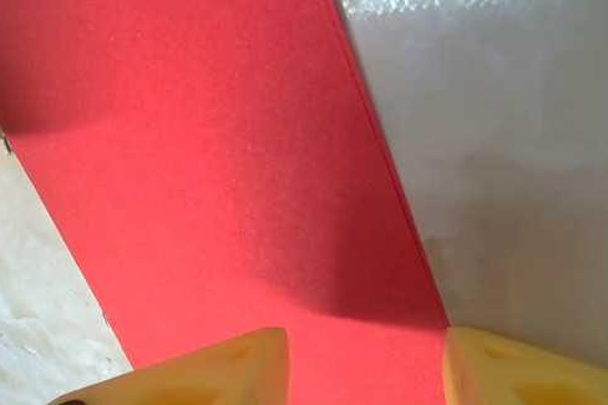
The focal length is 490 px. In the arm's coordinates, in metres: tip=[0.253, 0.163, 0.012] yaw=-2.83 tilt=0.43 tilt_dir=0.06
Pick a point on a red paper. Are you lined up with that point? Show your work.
Red paper: pixel (158, 52)
Going straight down, the gripper lands at: (378, 334)
Error right in the image ≈ -0.045 m
Error up in the image ≈ 0.052 m
Image right, in the arm's axes = (cos(yaw), sin(yaw)) = (cos(-2.83), sin(-2.83)) = (-0.952, -0.307)
Image up, in the arm's axes = (-sin(yaw), cos(yaw)) = (0.307, -0.952)
Move = error right × image right + error up × image up = -0.045 × (-0.952, -0.307) + 0.052 × (0.307, -0.952) = (0.059, -0.036) m
Target = tip + move = (0.253, 0.163) + (0.059, -0.036) = (0.312, 0.127) m
Length of the move = √(0.059² + (-0.036)²) = 0.069 m
Lined up (within 0.02 m)? 0.069 ≥ 0.02, so no
